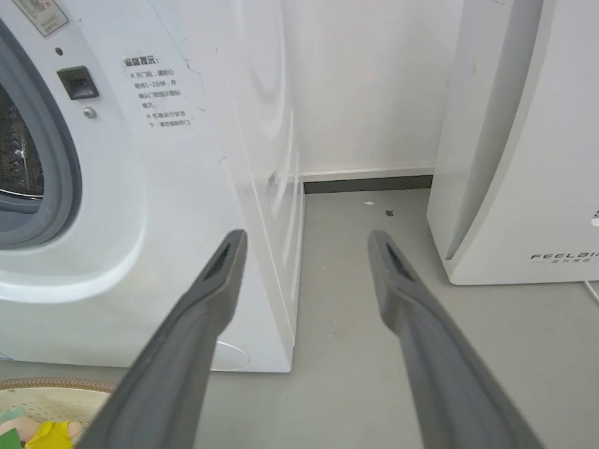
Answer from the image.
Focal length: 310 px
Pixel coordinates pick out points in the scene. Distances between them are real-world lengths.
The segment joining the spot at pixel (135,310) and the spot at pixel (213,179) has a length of 0.248 metres.
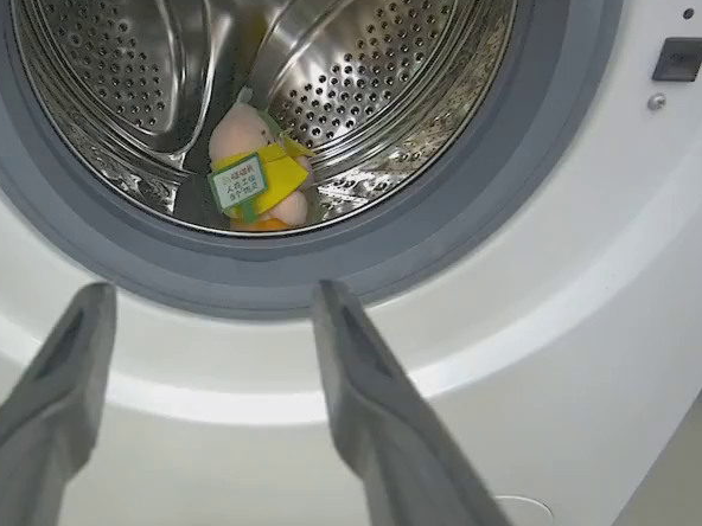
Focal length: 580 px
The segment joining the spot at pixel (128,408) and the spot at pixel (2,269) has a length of 0.129 metres.
